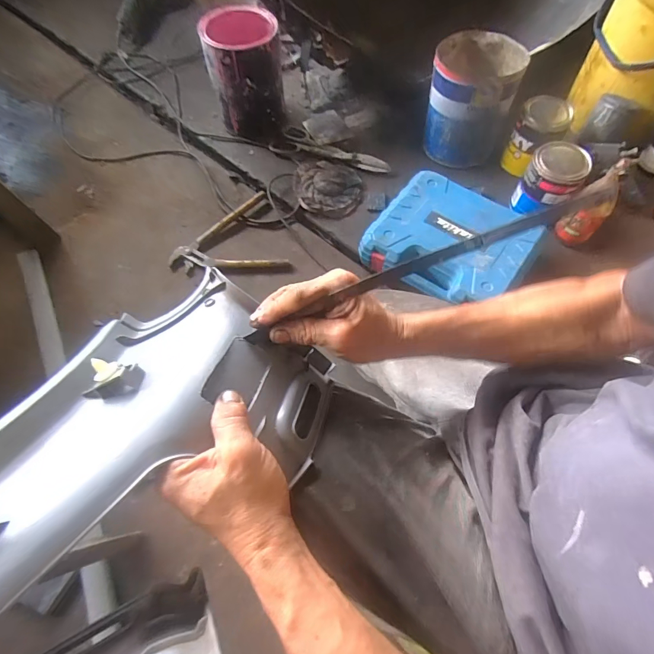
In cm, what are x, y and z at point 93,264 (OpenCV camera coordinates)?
(-48.0, -12.8, 80.7)

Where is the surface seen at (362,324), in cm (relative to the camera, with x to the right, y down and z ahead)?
(2.9, -0.2, 31.5)

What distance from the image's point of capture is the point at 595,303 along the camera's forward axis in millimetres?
343

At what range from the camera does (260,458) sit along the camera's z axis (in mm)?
258

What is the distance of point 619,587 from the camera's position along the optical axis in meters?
0.192

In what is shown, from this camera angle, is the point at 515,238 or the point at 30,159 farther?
the point at 30,159

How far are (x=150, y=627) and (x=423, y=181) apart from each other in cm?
77.3

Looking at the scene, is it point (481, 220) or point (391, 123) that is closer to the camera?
point (481, 220)

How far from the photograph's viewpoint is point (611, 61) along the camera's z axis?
77.7 centimetres

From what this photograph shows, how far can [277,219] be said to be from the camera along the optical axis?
0.836 meters

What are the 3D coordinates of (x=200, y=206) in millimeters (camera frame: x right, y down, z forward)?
(-277, -266, 862)

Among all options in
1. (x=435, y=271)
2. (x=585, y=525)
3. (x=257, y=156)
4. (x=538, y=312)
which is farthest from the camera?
(x=257, y=156)

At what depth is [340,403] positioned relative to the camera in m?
0.364

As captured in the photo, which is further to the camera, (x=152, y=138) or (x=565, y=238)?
(x=152, y=138)

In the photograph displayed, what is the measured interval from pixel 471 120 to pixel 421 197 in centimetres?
20.8

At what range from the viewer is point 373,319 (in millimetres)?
321

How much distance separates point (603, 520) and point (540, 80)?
1.020 m

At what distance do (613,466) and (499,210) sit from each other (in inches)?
24.41

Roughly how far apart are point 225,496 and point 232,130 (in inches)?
36.22

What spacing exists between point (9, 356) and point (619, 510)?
3.391ft

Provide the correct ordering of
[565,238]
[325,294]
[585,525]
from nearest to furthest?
1. [585,525]
2. [325,294]
3. [565,238]

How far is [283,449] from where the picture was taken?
1.018 ft

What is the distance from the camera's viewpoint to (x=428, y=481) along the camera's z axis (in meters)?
0.332
